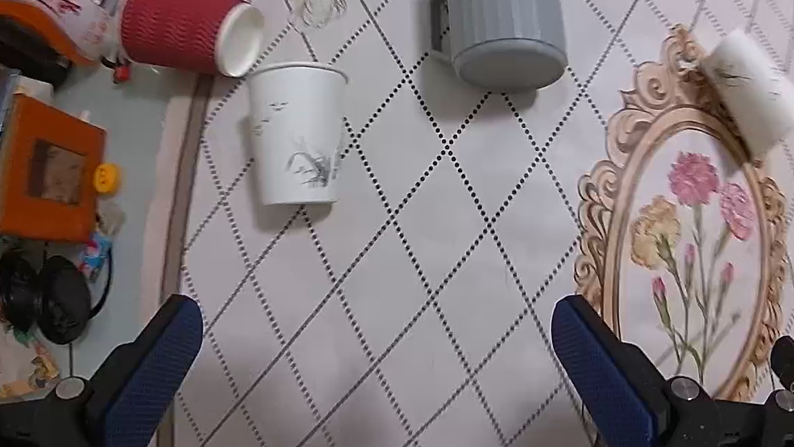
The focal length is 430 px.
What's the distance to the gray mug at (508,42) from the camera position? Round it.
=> Somewhere near 24 cm.
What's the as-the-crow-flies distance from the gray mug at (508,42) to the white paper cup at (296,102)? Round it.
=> roughly 14 cm
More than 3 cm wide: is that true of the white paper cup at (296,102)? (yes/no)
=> yes
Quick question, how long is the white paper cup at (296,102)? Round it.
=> 9 cm end to end.
